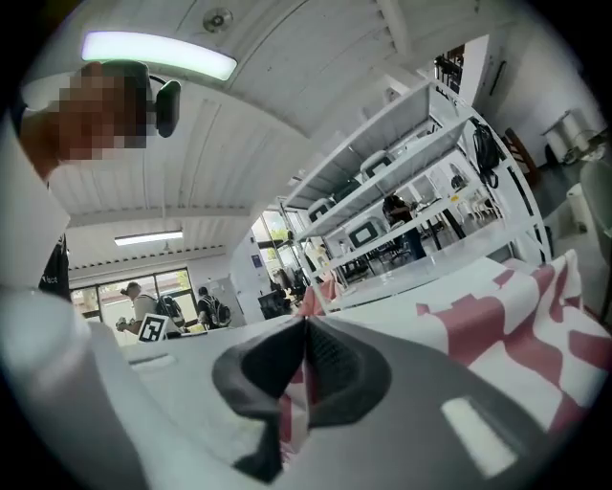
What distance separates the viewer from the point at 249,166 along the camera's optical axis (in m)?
2.108

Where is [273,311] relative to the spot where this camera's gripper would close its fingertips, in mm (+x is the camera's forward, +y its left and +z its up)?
(4055, 989, -1997)

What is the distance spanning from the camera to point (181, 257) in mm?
3192

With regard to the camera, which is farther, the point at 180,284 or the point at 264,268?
the point at 264,268

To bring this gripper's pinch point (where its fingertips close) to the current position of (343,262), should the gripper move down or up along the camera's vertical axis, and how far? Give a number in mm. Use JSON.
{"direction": "down", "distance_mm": 104}

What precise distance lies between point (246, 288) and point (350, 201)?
162.32 inches

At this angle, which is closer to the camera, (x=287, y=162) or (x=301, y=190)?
(x=301, y=190)

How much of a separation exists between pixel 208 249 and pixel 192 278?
96.6 cm

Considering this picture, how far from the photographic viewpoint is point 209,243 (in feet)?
12.160

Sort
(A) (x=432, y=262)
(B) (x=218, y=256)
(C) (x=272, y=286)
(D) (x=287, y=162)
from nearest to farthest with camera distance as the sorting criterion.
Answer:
(A) (x=432, y=262), (D) (x=287, y=162), (B) (x=218, y=256), (C) (x=272, y=286)

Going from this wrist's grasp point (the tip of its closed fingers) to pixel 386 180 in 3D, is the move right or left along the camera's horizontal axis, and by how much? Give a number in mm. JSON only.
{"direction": "right", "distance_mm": 715}

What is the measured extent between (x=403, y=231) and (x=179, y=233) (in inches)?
126.23

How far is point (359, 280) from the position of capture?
1956mm

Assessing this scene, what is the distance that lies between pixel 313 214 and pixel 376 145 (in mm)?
1034

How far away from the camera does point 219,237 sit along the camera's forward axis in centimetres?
368.7

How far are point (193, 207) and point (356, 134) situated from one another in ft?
9.234

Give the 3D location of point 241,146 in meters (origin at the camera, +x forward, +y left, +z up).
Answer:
(1.715, 0.920, 1.395)

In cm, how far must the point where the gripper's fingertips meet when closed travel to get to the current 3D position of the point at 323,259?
139.8

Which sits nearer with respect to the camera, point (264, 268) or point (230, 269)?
point (230, 269)

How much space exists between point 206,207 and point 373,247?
9.578ft

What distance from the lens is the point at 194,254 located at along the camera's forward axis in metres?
3.487

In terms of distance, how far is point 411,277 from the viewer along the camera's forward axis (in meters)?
1.015

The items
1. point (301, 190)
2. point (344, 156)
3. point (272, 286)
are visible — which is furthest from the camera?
point (272, 286)

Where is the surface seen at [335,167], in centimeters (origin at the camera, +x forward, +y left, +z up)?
(138.5, -30.2, 81.7)

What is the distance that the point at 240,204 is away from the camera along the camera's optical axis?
289.1cm

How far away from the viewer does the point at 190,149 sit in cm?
134.8

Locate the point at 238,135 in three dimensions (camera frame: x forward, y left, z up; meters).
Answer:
(1.534, 0.896, 1.453)
